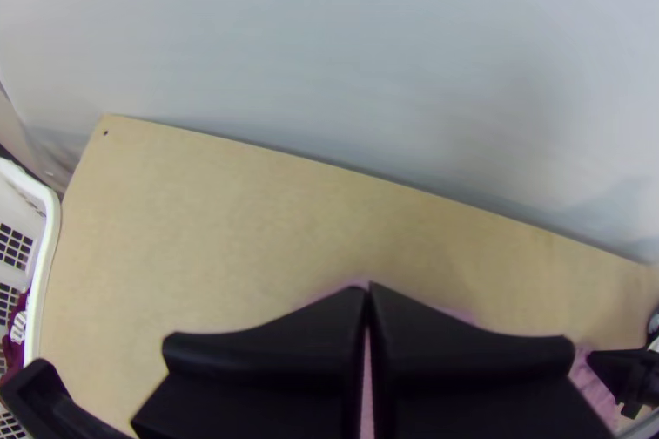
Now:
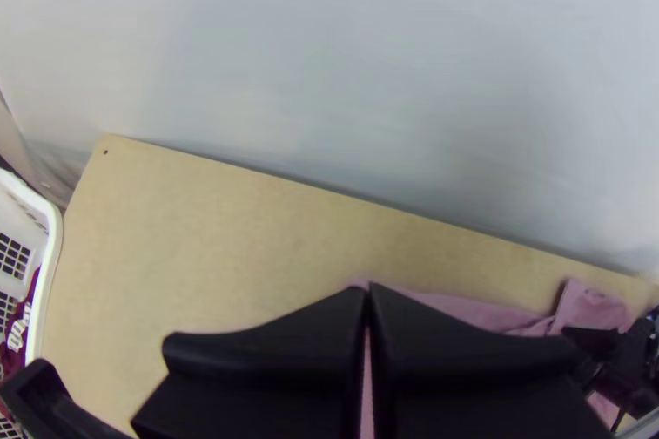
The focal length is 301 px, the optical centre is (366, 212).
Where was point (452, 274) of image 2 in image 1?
[472, 259]
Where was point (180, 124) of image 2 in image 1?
[183, 100]
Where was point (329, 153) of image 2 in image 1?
[344, 128]
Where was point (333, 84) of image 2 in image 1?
[350, 51]
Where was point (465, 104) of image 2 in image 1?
[492, 76]
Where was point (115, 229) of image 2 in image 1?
[115, 213]
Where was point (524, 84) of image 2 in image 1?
[554, 57]
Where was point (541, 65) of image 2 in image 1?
[572, 38]
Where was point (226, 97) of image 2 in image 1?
[233, 68]
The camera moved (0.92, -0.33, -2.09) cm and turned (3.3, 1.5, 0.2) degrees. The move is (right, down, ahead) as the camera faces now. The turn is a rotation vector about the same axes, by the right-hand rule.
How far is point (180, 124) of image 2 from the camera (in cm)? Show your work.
Match in image 1: (183, 100)
Lens distortion: too large to triangulate
Depth ≈ 27.5 cm
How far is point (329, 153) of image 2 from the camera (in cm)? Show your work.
Match in image 1: (344, 128)
Lens distortion: small
Without the rotation = (344, 128) rotated by (-3.3, -1.5, -0.2) degrees = (336, 146)
Disparity in x = 336 − 329 = 7 px, too small to triangulate
Depth ≈ 30.9 cm
